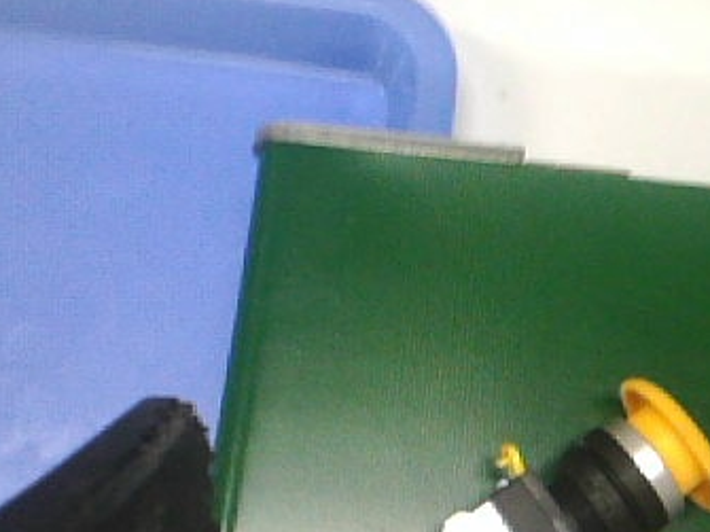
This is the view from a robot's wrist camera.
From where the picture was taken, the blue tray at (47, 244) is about 14.5 inches away.
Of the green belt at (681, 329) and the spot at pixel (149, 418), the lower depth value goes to the spot at pixel (149, 418).
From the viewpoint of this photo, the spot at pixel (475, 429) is 11.1 inches away.
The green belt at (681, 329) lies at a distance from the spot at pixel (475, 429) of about 2.6 inches.
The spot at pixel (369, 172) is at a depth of 11.9 inches.
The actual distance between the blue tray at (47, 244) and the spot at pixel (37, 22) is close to 3.2 inches.
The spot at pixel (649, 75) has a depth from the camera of 14.9 inches.
